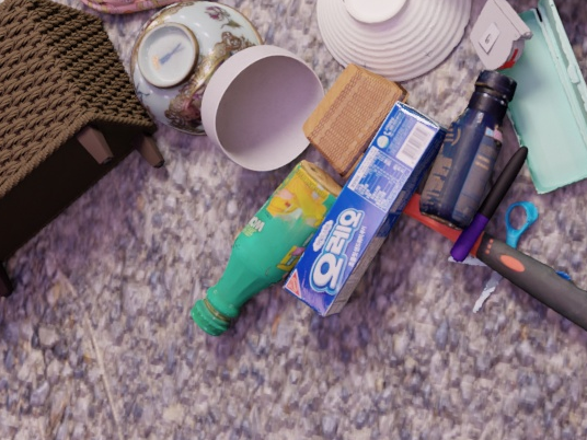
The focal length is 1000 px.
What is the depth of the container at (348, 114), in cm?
105.8
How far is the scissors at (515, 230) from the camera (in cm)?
102.2
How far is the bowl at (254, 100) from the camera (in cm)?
107.9
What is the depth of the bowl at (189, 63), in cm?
112.4
